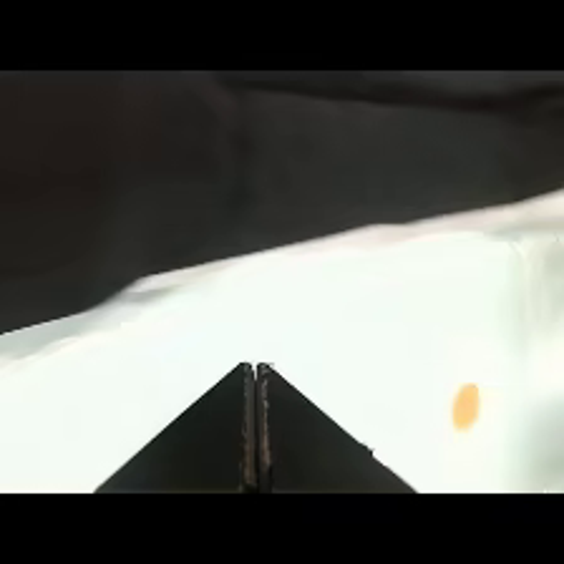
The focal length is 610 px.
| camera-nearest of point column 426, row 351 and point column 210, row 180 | Point column 210, row 180 |
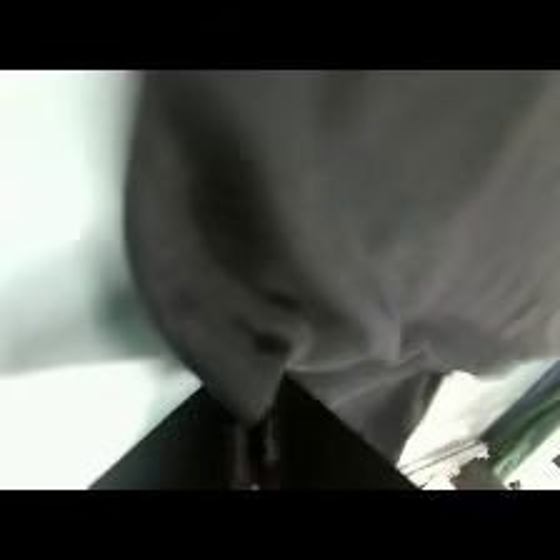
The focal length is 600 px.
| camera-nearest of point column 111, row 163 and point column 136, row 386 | Point column 111, row 163 |
